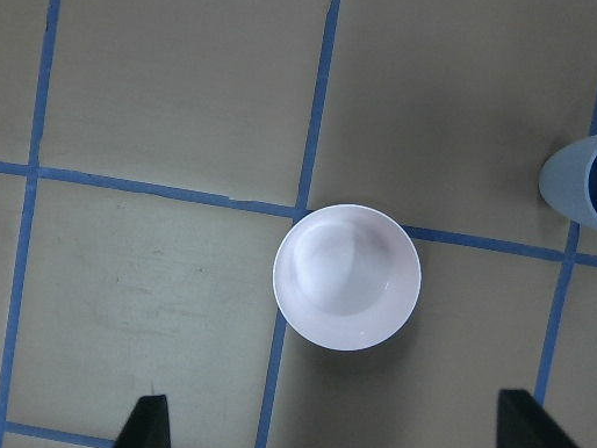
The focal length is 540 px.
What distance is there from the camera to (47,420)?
19.80 inches

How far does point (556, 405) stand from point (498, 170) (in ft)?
0.73

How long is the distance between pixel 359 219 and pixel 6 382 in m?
0.36

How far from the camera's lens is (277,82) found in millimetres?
463

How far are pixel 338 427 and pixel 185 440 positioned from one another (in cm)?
14.3

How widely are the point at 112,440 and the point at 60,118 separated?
29.9 cm

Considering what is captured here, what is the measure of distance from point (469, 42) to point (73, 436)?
0.51 metres

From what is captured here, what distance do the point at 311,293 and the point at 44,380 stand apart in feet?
0.86

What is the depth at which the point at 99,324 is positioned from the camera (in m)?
0.49

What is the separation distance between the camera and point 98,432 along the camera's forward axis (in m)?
0.50

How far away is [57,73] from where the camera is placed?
46.4 centimetres

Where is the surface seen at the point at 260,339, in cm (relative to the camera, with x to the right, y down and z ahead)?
(-3.4, 10.5, 49.1)

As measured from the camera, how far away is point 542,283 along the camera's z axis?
0.48 metres

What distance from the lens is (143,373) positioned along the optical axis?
496 mm

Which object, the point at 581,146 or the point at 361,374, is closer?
the point at 581,146

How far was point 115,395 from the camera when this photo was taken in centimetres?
49.9

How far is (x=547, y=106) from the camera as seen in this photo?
46.2cm

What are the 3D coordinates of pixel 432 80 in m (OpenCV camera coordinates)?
(0.115, -0.124, 0.461)

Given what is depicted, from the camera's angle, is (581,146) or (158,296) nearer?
(581,146)

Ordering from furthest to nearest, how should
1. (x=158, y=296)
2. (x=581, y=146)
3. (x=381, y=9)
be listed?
(x=158, y=296) > (x=381, y=9) > (x=581, y=146)

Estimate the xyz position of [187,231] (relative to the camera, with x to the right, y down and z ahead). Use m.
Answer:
(-0.099, 0.007, 0.479)

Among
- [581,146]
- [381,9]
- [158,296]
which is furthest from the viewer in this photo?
[158,296]
